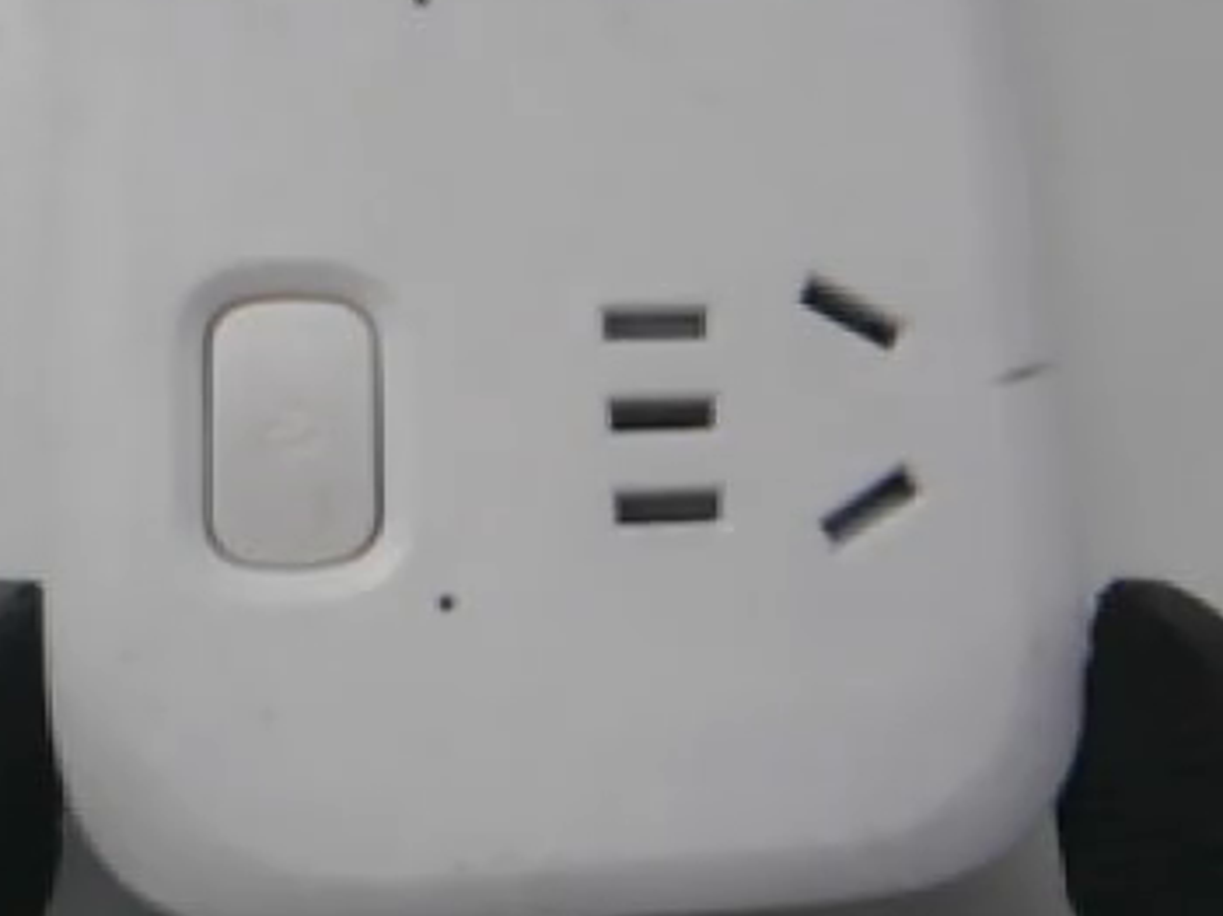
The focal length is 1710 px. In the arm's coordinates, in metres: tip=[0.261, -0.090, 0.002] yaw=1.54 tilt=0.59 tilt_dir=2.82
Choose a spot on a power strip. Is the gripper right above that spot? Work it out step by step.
Power strip: at (567, 714)
Going straight down, the gripper lands at: (583, 776)
Offset right in the picture ~ -0.003 m
Offset up in the picture ~ 0.004 m
Picture right, in the arm's axes = (cos(yaw), sin(yaw)) = (cos(1.54), sin(1.54)) = (0.031, 1.000)
Picture up, in the arm's axes = (-sin(yaw), cos(yaw)) = (-1.000, 0.031)
Move = offset right * picture right + offset up * picture up = -0.003 * (0.031, 1.000) + 0.004 * (-1.000, 0.031) = (-0.004, -0.003) m
Target = tip + move = (0.261, -0.090) + (-0.004, -0.003) = (0.257, -0.093) m
Distance to move = sqrt((-0.004)**2 + (-0.003)**2) = 0.005 m
Lined up (within 0.02 m)? 0.005 < 0.02, so yes
